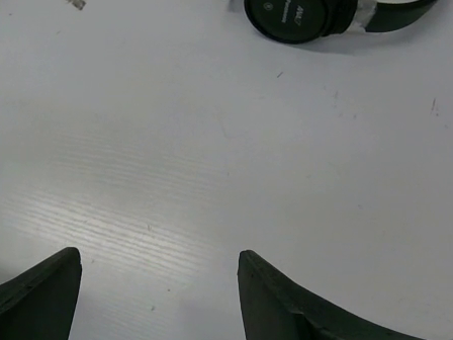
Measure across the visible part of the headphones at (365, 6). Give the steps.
Physical size ≈ 13.4 cm
Endpoints: (245, 6), (431, 6)
Size in the image = 431 - 245 = 186 px
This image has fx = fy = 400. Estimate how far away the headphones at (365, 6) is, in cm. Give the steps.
Depth = focal length * physical size / size in the image = 400 * 13.4 / 186 = 28.8 cm
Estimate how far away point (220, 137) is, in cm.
31.7
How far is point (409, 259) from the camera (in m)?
0.275
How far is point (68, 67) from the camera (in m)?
0.354
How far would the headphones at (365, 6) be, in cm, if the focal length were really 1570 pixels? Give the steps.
Depth = focal length * physical size / size in the image = 1570 * 13.4 / 186 = 113.1 cm
